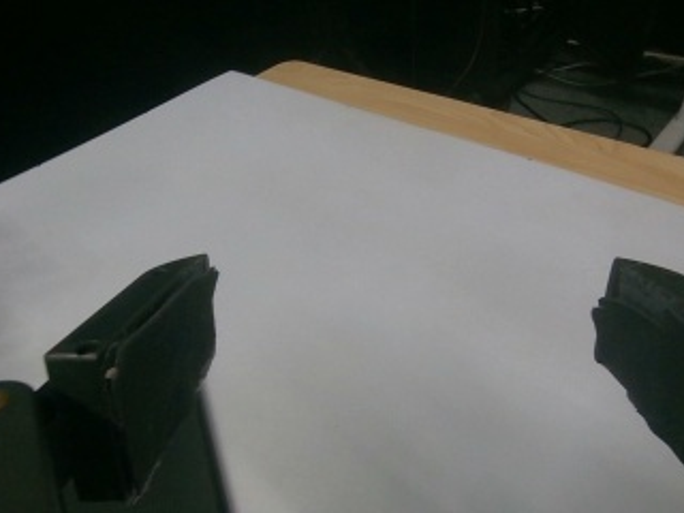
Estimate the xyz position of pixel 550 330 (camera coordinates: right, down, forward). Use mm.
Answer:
(118, 42, 258)

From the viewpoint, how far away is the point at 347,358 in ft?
0.866

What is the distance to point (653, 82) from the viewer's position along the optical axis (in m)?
1.676

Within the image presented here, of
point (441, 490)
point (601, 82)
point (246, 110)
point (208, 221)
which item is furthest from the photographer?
point (601, 82)

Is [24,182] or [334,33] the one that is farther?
[334,33]

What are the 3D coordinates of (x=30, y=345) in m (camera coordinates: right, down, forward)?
(-0.199, 0.057, 0.303)

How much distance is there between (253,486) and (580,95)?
1.875 meters

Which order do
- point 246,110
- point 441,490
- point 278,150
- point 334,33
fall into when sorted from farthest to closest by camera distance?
point 334,33 > point 246,110 > point 278,150 > point 441,490

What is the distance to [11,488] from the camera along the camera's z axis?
4.9 cm

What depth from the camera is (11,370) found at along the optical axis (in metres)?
0.290

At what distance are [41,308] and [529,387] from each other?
12.50 inches

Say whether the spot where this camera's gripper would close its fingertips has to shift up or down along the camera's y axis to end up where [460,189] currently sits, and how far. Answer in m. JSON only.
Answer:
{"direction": "up", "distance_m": 0.059}

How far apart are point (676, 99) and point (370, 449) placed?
74.50 inches

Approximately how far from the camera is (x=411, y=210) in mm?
350

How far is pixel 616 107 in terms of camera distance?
159.3 centimetres

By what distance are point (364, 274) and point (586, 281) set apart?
139 mm

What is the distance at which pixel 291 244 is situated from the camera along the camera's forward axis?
339 millimetres

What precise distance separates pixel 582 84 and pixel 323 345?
6.144ft

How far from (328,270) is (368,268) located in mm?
27

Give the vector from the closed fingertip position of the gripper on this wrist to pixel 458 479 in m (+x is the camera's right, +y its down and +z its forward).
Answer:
(0.040, 0.095, 0.097)

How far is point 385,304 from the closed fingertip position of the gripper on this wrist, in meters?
0.178

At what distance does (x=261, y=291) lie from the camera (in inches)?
12.18

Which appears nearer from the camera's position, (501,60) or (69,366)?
(69,366)

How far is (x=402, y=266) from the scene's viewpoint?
12.18 inches

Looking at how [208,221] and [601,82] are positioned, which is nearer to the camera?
[208,221]

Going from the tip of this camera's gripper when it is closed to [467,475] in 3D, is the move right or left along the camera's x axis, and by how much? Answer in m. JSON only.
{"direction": "right", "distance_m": 0.044}

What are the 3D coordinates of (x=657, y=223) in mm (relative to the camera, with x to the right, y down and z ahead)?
(214, -22, 305)
